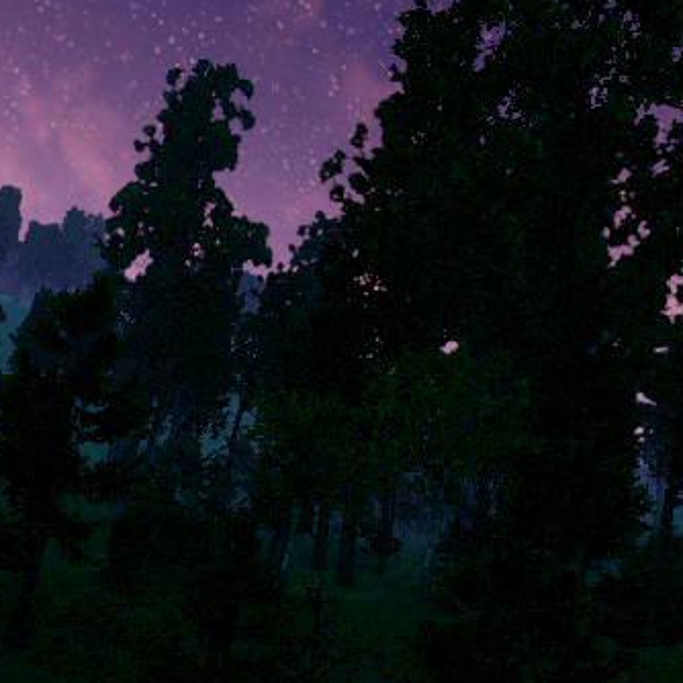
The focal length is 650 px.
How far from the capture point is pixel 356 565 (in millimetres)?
68349

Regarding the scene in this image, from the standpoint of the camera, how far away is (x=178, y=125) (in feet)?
250

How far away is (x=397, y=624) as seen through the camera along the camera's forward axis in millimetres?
30925

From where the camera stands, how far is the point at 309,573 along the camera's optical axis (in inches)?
1884

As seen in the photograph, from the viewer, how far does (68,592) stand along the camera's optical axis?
31503 millimetres

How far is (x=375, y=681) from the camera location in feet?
81.4

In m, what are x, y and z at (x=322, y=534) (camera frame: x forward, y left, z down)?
(51.82, 2.04, 15.60)

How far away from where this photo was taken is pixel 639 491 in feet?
269

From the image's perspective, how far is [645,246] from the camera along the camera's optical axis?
4319cm

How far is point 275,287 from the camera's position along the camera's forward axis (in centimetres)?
7259

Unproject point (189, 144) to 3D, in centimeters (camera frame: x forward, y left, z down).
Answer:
(7544, 1843, -2270)
